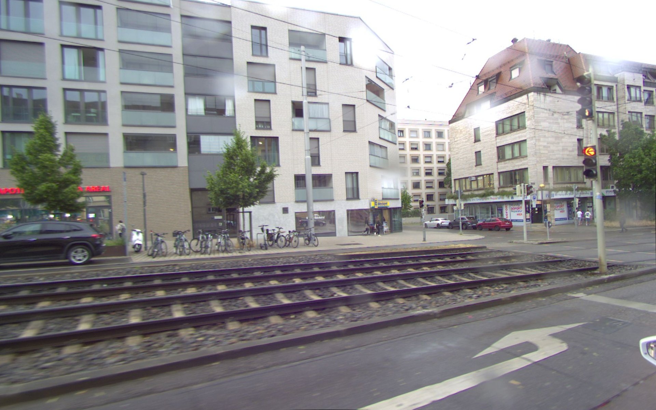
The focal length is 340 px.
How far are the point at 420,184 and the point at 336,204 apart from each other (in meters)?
50.6

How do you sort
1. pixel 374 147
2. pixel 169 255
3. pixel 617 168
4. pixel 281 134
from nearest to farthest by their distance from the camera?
pixel 169 255, pixel 281 134, pixel 374 147, pixel 617 168

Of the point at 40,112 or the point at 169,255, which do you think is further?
the point at 40,112

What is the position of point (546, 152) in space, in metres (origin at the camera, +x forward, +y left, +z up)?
(38.62, -24.79, 6.09)

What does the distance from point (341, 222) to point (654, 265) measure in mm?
21659

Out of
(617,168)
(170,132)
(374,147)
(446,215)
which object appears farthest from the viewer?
(446,215)

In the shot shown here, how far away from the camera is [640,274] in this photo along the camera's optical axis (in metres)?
8.03

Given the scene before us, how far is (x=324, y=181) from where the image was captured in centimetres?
3090

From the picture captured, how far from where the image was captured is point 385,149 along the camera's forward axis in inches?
1350

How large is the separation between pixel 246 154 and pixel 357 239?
895 centimetres

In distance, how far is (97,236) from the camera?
1281 cm

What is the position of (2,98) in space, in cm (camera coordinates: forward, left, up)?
(2189, 2134, 678)

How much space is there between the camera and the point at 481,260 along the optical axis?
11414 millimetres

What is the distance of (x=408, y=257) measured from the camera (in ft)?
41.7

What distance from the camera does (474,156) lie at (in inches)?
1836

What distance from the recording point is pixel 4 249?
11450mm

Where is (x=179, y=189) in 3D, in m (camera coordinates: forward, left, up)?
(24.91, 11.18, 1.32)

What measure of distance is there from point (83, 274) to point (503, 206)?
4372 cm

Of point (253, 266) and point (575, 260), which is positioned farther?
point (575, 260)

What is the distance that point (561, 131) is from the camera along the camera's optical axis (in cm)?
3949

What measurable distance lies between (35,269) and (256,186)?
10011 millimetres

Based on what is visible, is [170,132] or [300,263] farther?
[170,132]

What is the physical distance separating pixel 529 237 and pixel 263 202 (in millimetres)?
18473
